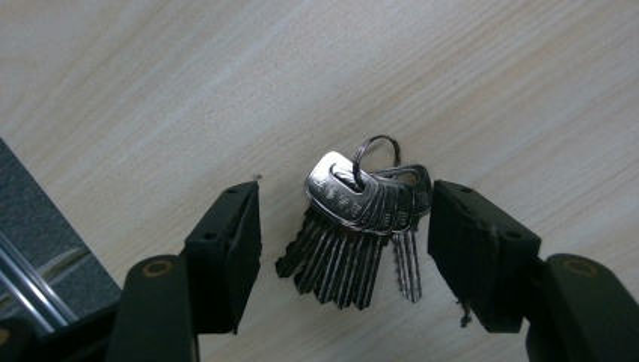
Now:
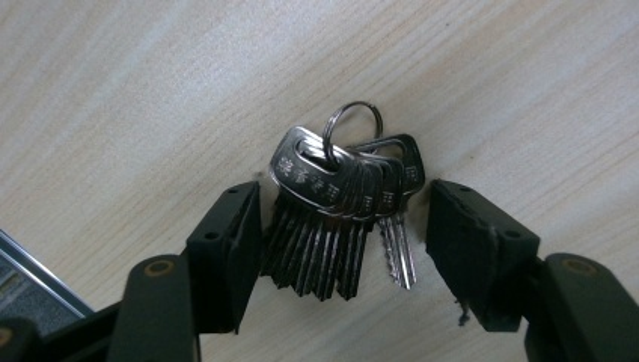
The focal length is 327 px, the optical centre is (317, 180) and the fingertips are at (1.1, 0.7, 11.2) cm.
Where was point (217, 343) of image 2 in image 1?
[238, 345]
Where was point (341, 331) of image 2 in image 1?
[354, 339]
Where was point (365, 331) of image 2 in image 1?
[376, 341]
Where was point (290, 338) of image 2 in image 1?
[307, 344]
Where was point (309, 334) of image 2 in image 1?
[325, 340]
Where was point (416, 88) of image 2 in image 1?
[428, 129]
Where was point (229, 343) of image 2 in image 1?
[249, 346]
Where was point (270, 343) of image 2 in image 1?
[288, 347]
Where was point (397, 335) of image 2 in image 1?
[404, 348]
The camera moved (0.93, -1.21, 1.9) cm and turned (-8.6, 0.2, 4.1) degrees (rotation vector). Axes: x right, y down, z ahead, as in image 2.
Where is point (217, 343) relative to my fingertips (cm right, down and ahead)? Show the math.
Same point in image 1: (238, 345)
Lens distortion: small
Corrected for the turn = (238, 345) rotated by (8.6, -0.2, -4.1) degrees = (251, 292)
Shift in y = 292 - 343 = -51 px
Pixels from centre = 292 - 180 = 112 px
Depth = (focal length * move down - pixels from centre * move ahead) / shift = (327 * (-1.21) - 112 * 1.9) / (-51) = (-395.67 - 212.8) / (-51) = -608.47 / (-51) = 11.9 cm
Right of the camera = (x - centre x) * depth / focal length = (217 - 317) * 11.9 / 327 = -3.6 cm
Down from the camera = (y - centre y) * depth / focal length = (343 - 180) * 11.9 / 327 = 5.9 cm
From the fingertips = (right, down, depth) - fingertips = (-3.6, 5.9, 11.9) - (1.1, 0.7, 11.2) = (-4.7, 5.2, 0.7) cm
If I closed now, would that point be between the fingertips? no
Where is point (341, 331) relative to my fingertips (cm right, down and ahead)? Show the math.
Same point in image 1: (354, 339)
Lens distortion: small
Corrected for the turn = (354, 339) rotated by (8.6, -0.2, -4.1) degrees = (360, 279)
Shift in y = 279 - 331 = -52 px
Pixels from centre = 279 - 180 = 99 px
Depth = (focal length * move down - pixels from centre * move ahead) / shift = (327 * (-1.21) - 99 * 1.9) / (-52) = (-395.67 - 188.1) / (-52) = -583.77 / (-52) = 11.2 cm
Right of the camera = (x - centre x) * depth / focal length = (341 - 317) * 11.2 / 327 = 0.8 cm
Down from the camera = (y - centre y) * depth / focal length = (331 - 180) * 11.2 / 327 = 5.2 cm
From the fingertips = (right, down, depth) - fingertips = (0.8, 5.2, 11.2) - (1.1, 0.7, 11.2) = (-0.3, 4.5, 0.0) cm
If I closed now, would that point be between the fingertips? no
